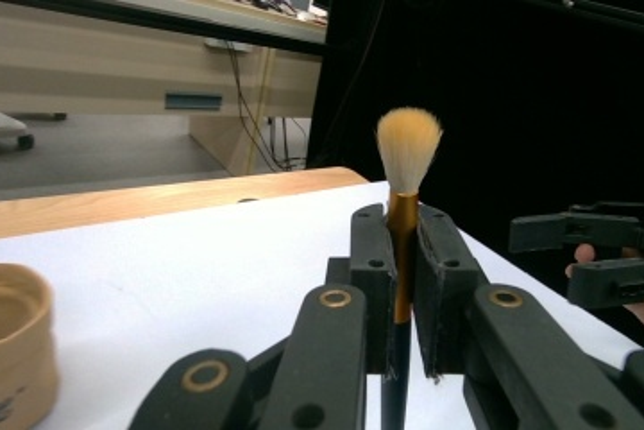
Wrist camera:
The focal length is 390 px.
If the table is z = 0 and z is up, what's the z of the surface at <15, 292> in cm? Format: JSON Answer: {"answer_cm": 6.3}
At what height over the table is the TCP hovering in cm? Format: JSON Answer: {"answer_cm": 19.3}
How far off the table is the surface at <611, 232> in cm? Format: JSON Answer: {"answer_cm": 16.2}
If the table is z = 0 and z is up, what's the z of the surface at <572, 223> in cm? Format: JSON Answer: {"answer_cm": 15.6}
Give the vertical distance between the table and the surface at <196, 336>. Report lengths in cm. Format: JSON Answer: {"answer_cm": 0.0}
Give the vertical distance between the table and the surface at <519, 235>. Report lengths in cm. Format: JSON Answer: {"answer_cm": 13.8}
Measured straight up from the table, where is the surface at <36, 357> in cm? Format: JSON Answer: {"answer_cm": 5.3}
